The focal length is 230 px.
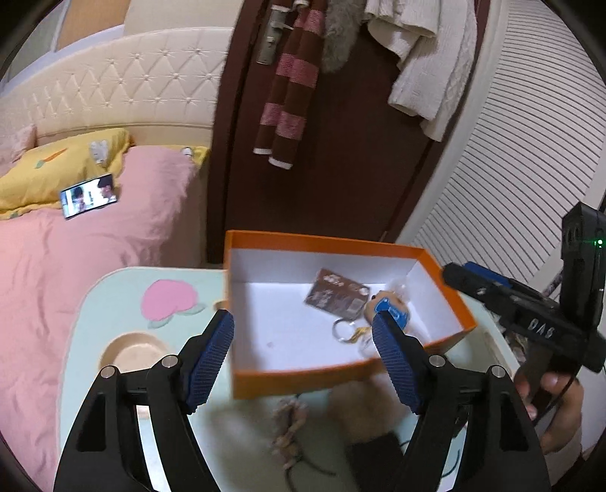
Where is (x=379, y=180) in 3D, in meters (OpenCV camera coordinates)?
(0.292, -0.274, 0.804)

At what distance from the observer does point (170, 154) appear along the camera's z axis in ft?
1.860

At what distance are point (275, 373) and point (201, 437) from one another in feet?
0.290

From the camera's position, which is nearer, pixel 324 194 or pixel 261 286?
pixel 261 286

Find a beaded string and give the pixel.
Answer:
[290,420]

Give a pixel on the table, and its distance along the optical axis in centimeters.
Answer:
[114,303], 17.0 centimeters

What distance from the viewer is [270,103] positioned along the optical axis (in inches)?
20.69

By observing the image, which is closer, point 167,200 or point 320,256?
point 320,256

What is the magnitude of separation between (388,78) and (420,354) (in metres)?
0.787

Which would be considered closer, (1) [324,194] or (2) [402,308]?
(2) [402,308]

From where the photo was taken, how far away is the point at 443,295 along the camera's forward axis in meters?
0.239

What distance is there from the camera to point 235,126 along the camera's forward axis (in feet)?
2.076

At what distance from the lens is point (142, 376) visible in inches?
2.41

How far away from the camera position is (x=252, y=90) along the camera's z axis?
55.9 centimetres

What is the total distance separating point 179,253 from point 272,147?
0.378m

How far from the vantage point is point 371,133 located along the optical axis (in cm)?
67.4

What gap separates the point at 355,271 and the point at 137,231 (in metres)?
0.408

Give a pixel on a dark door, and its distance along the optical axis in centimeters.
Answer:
(341, 151), 71.8 centimeters

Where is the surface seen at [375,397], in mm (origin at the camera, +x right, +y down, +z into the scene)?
(56, 109, 146)

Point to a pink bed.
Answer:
[76,246]

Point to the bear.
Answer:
(388, 307)

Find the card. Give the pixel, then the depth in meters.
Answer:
(335, 293), 0.220 meters

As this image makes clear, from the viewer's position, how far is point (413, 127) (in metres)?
0.657
